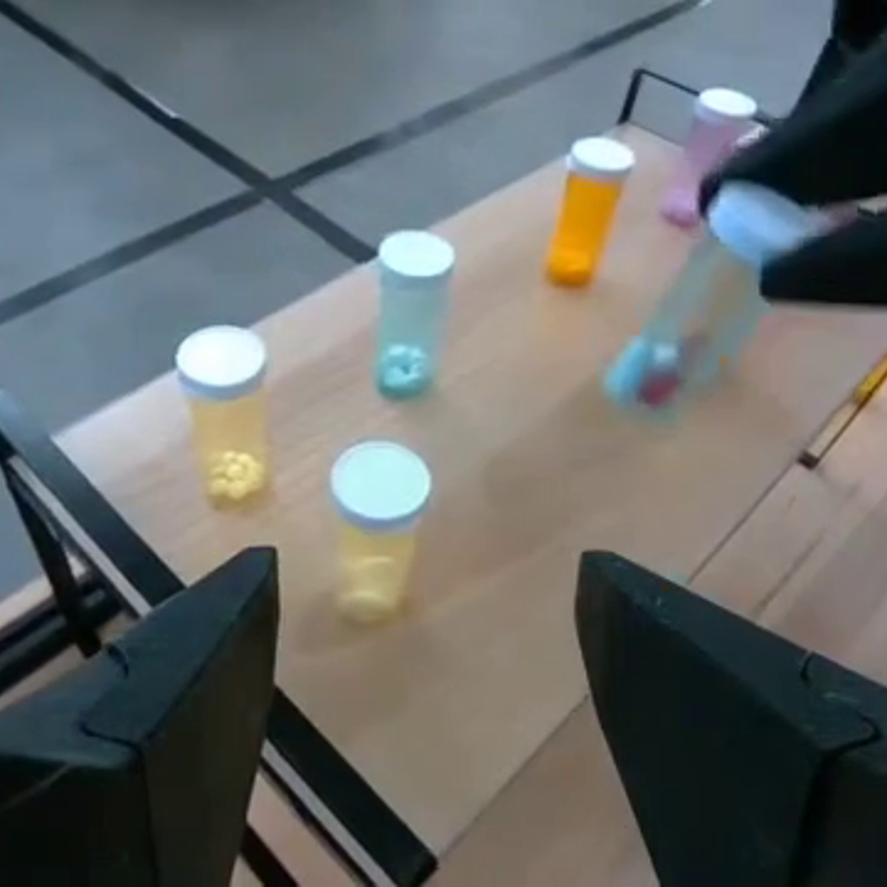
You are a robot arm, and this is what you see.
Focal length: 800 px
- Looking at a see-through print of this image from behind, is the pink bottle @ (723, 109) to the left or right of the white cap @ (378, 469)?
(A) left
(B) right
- (A)
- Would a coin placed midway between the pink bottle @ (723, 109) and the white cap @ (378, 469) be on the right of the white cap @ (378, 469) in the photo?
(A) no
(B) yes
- (B)
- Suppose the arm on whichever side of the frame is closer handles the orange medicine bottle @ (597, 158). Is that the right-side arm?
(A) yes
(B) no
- (A)
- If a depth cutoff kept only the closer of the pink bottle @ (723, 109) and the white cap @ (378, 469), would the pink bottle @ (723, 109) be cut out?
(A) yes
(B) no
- (A)
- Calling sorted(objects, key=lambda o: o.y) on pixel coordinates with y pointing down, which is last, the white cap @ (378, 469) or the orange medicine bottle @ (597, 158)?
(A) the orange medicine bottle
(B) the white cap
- (B)
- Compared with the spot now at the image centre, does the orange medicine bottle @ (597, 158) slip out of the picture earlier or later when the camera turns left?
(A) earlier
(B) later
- (A)
